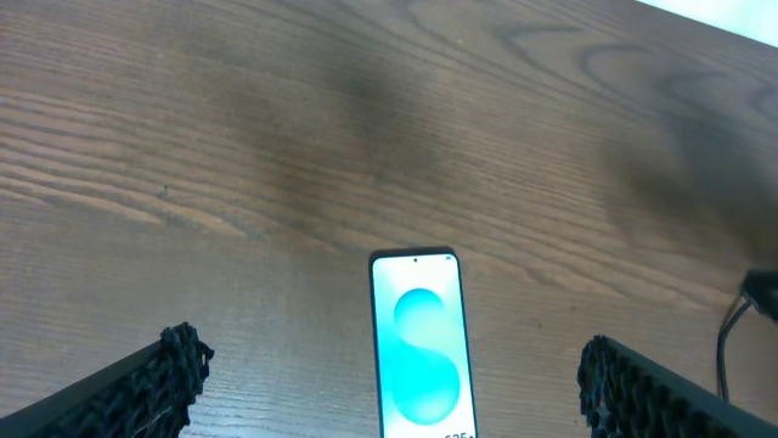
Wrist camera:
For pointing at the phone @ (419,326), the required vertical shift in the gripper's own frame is down.
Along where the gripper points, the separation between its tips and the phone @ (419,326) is 17 centimetres.
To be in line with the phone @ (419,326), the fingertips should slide 2 centimetres right.
